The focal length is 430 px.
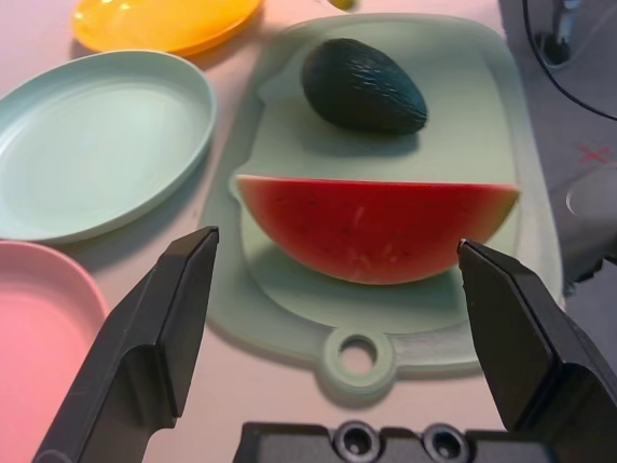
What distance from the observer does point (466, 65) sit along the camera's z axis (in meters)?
0.328

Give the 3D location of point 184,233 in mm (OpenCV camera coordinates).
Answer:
(-75, 1, 257)

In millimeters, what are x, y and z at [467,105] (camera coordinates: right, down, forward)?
(112, -89, 299)

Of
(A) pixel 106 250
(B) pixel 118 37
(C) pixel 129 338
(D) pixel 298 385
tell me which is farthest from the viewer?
(B) pixel 118 37

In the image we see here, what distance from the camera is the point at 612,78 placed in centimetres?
149.3

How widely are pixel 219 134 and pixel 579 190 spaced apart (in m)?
0.348

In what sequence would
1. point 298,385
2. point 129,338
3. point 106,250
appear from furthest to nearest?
point 106,250, point 298,385, point 129,338

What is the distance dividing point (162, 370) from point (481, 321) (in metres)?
0.078

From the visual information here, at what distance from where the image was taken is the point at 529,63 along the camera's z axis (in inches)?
63.35

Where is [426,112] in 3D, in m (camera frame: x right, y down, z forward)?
(0.075, -0.076, 0.271)

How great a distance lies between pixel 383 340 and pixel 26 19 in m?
0.509

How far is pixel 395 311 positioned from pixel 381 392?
0.128ft

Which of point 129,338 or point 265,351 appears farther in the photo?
point 265,351

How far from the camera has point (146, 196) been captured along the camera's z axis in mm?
273

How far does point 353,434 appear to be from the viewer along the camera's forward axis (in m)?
0.062

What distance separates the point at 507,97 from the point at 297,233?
0.199 meters

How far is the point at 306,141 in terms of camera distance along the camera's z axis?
0.965ft

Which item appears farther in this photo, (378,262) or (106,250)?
(106,250)

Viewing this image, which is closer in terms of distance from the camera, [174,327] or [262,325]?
[174,327]

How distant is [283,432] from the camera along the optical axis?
6.1cm

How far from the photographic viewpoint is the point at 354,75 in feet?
0.869

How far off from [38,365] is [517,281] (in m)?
0.224

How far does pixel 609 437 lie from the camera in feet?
0.234
